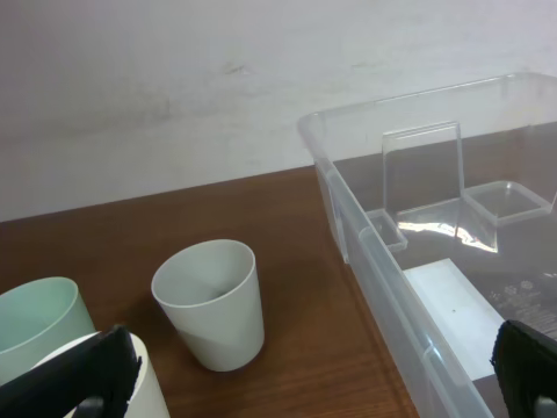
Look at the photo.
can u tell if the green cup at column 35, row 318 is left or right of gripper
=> Left
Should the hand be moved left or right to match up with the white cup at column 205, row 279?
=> Left
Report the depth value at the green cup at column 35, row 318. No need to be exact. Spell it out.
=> Three hundred two millimetres
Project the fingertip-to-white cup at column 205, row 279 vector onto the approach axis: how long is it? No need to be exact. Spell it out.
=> One hundred ninety-one millimetres
